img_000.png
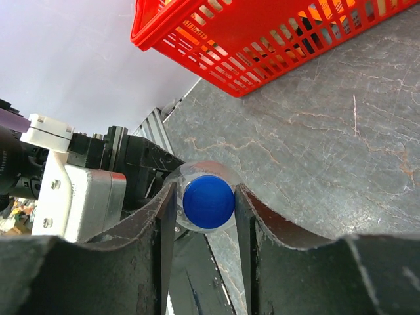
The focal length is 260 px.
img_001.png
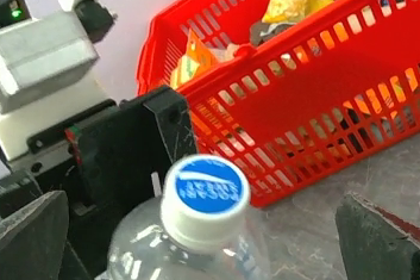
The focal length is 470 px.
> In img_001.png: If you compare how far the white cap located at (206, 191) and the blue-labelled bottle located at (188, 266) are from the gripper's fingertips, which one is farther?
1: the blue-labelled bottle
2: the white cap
1
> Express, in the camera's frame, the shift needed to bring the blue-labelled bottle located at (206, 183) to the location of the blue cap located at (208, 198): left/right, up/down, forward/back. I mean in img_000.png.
1 mm right; 9 mm down; 0 mm forward
